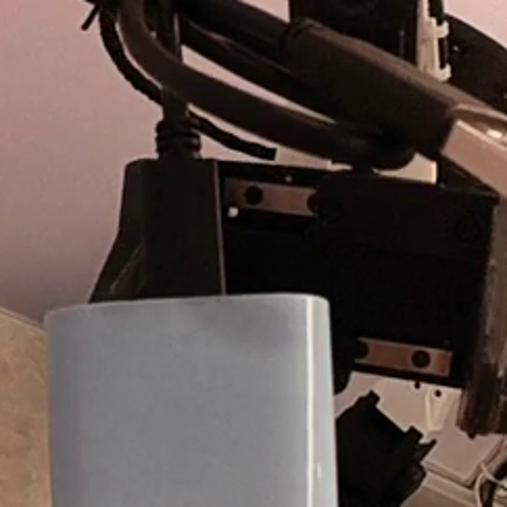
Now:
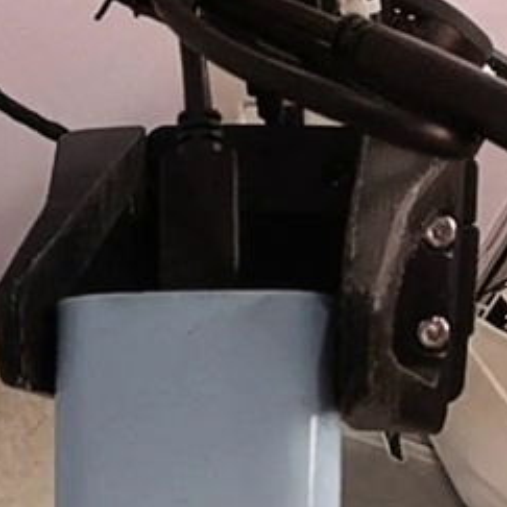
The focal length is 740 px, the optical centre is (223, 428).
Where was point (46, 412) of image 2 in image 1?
hidden
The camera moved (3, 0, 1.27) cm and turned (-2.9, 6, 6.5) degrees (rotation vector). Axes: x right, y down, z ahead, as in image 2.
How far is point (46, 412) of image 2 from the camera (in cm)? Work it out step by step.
Match in image 1: hidden, so can't triangulate
Depth by eye ~ 67.7 cm
